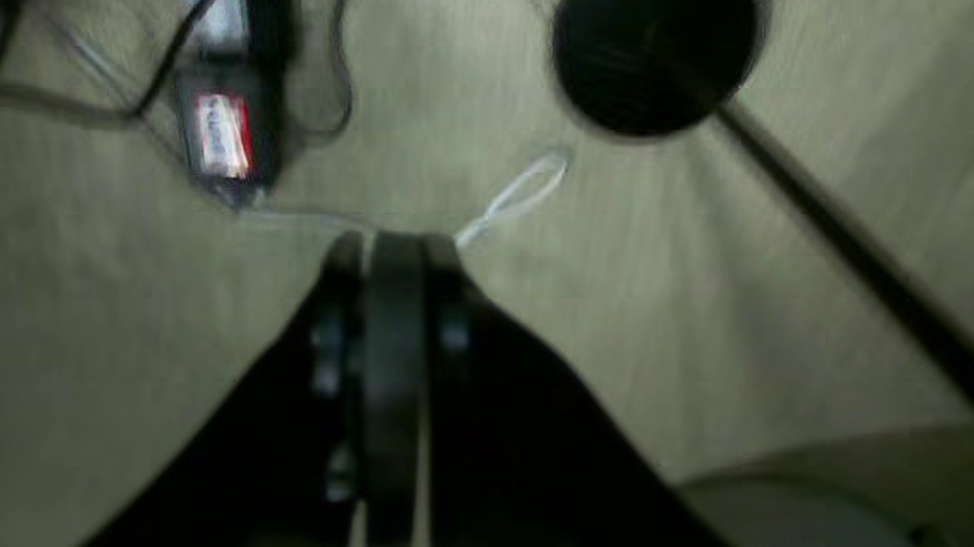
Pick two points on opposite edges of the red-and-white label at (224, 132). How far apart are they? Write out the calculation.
Physical span: about 8.5 cm
Edge pixels: (221, 94), (228, 176)
Apparent span = sqrt((228 - 221)^2 + (176 - 94)^2) = 82 px
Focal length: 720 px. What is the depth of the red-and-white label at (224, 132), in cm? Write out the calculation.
Depth = focal length * physical span / apparent span = 720 * 8.5 / 82 = 74.6 cm
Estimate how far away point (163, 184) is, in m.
0.901
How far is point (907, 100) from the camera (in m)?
0.791
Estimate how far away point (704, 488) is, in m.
1.214
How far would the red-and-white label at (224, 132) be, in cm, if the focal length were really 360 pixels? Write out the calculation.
Depth = focal length * physical span / apparent span = 360 * 8.5 / 82 = 37.3 cm
